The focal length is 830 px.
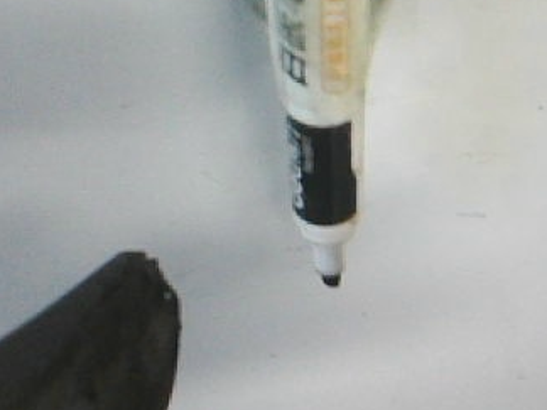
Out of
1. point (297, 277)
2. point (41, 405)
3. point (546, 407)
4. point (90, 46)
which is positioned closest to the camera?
point (41, 405)

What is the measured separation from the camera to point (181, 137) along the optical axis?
18.7 centimetres

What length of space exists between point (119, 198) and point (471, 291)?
0.11m

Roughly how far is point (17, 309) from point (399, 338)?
0.366ft

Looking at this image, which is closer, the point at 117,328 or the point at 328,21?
the point at 117,328

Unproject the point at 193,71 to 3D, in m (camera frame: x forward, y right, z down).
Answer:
(0.171, -0.016, -0.027)

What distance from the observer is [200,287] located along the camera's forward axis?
0.24m

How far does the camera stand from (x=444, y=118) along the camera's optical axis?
18.7 cm

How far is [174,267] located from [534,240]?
98 millimetres

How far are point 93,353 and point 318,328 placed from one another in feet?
0.53

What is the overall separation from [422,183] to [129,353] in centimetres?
11.3

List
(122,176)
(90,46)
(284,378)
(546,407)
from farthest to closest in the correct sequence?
(546,407), (284,378), (122,176), (90,46)

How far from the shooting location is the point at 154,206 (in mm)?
206

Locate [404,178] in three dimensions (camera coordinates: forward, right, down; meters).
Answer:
(0.203, 0.032, -0.006)

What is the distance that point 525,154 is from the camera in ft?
0.65

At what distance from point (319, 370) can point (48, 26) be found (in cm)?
15.6

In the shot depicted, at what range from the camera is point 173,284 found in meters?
0.23

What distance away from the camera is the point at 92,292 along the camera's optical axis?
105 mm

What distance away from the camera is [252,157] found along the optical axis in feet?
0.63

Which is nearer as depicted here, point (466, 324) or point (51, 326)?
point (51, 326)

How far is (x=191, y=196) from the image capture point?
0.667 ft

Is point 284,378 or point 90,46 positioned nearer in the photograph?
point 90,46

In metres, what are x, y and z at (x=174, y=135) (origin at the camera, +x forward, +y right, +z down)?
(0.186, -0.022, -0.015)
